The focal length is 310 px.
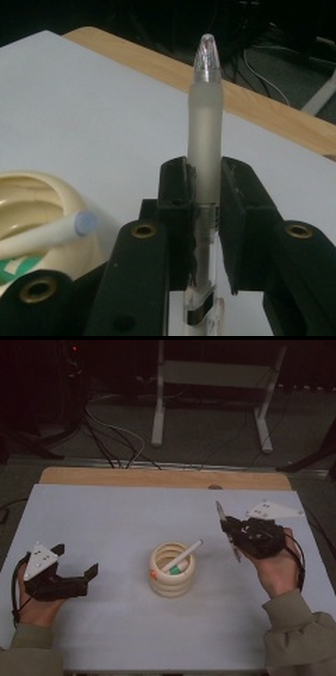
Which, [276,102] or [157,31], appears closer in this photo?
[276,102]

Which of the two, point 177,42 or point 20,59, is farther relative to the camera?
point 177,42

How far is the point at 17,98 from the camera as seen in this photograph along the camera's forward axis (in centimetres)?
42.8

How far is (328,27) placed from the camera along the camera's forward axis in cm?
173.2

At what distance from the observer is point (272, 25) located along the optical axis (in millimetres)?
1991

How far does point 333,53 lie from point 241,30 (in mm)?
607

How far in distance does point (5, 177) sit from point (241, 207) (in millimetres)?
182

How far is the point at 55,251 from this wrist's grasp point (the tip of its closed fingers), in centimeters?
9.8

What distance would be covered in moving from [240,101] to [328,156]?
15.0cm

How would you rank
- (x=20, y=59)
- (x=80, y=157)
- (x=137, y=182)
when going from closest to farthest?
(x=137, y=182) < (x=80, y=157) < (x=20, y=59)

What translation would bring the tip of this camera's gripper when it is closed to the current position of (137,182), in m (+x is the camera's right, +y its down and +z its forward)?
(-0.043, 0.009, 0.214)

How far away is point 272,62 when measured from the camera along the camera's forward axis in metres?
1.76

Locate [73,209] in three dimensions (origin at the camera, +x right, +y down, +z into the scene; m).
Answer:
(-0.058, 0.025, 0.187)

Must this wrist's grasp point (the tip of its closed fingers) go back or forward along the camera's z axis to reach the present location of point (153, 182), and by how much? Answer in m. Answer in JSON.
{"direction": "forward", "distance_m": 0.214}

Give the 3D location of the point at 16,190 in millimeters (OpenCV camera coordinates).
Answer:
(-107, 16, 217)

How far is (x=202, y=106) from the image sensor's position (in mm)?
82

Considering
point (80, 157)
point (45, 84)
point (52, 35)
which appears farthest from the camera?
point (52, 35)

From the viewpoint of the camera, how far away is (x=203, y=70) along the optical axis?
8.3 cm

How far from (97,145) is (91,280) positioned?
312mm

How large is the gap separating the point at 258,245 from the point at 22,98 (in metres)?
0.43

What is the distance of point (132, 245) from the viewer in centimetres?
6.4

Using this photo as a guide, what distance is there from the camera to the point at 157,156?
1.160 feet

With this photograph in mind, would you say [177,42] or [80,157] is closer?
[80,157]

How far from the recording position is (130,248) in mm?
63

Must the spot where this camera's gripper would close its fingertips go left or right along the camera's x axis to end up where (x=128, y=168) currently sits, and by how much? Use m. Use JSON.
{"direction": "left", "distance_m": 0.055}

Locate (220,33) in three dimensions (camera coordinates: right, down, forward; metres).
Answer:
(0.269, -0.690, 1.544)

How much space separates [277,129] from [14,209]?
0.34 meters
